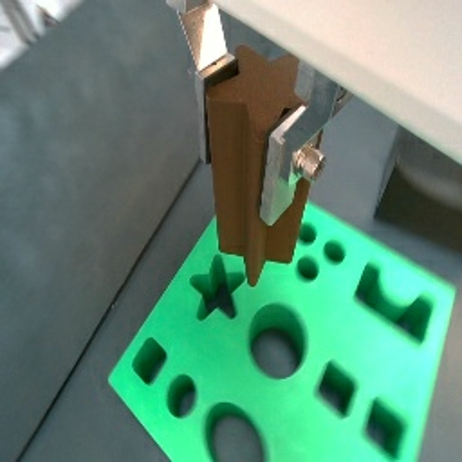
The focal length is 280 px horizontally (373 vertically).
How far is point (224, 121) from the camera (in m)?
0.133
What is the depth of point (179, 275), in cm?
29.1
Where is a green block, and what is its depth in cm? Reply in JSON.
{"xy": [365, 325], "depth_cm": 25.1}
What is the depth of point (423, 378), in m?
0.228
